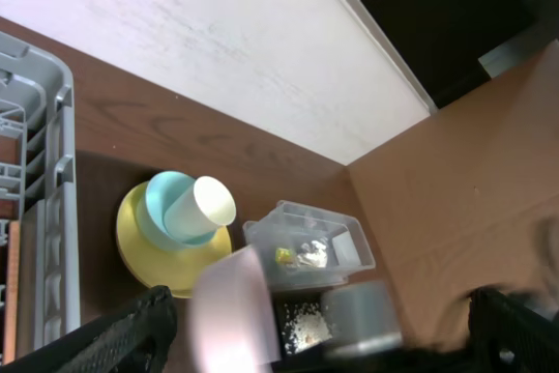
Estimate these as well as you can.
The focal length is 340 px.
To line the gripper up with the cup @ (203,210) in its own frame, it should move 0.155 metres left and 0.155 metres down.
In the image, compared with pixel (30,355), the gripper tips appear higher.
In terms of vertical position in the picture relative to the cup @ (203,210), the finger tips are further down.
